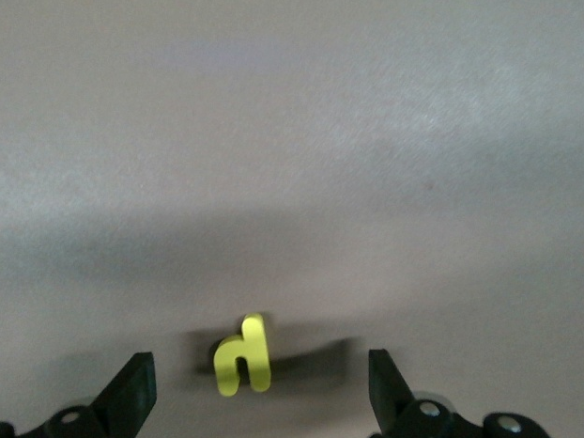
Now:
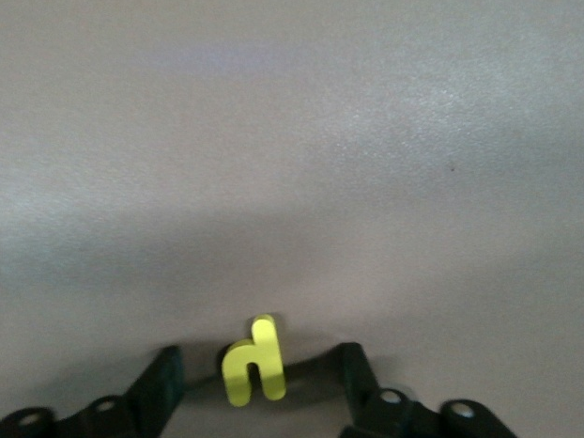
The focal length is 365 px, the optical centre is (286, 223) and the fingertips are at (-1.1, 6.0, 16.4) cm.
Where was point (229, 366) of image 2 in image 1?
[219, 360]
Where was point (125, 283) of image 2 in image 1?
[128, 279]
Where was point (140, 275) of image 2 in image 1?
[141, 274]
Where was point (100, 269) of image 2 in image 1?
[106, 266]
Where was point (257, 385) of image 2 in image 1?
[245, 378]
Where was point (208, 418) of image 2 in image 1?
[199, 405]
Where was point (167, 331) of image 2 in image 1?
[163, 325]
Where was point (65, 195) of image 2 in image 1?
[77, 197]
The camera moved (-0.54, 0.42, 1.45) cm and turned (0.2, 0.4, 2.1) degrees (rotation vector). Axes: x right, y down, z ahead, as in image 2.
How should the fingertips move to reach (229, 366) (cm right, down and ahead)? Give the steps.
Match in image 1: (219, 360)
Lens distortion: small
Corrected for the turn = (219, 360) rotated by (-0.2, -0.4, -2.1) degrees = (221, 364)
Shift in x = 221 - 229 = -8 px, too small to triangulate
Depth ≈ 14.2 cm
Right of the camera = (x - centre x) · depth / focal length = (229 - 286) · 14.2 / 365 = -2.2 cm
Down from the camera = (y - centre y) · depth / focal length = (366 - 223) · 14.2 / 365 = 5.6 cm
Offset = (right, down, depth) - fingertips = (-2.2, 5.6, 14.2) - (-1.1, 6.0, 16.4) = (-1.1, -0.4, -2.2) cm
Is that point where the fingertips would close? yes
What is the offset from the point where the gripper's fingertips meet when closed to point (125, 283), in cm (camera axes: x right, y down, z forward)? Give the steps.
Match in image 1: (128, 279)
Lens distortion: small
Corrected for the turn = (128, 279) rotated by (-0.2, -0.4, -2.1) degrees = (127, 286)
Shift in y = 286 - 283 = 3 px, too small to triangulate
Depth ≈ 14.8 cm
Right of the camera = (x - centre x) · depth / focal length = (125 - 286) · 14.8 / 365 = -6.5 cm
Down from the camera = (y - centre y) · depth / focal length = (283 - 223) · 14.8 / 365 = 2.4 cm
Offset = (right, down, depth) - fingertips = (-6.5, 2.4, 14.8) - (-1.1, 6.0, 16.4) = (-5.4, -3.6, -1.6) cm
Is that point where the fingertips would close? no
